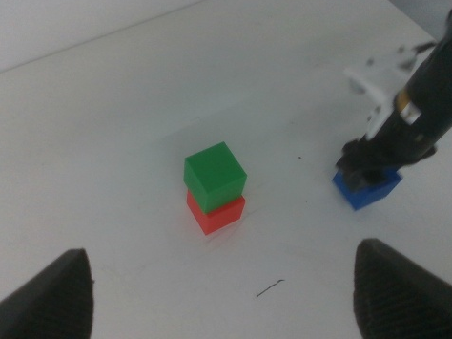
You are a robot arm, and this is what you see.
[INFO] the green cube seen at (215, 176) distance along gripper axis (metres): 0.311
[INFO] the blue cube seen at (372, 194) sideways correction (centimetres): 18.3 right
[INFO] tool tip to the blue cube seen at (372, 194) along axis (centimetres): 35.6
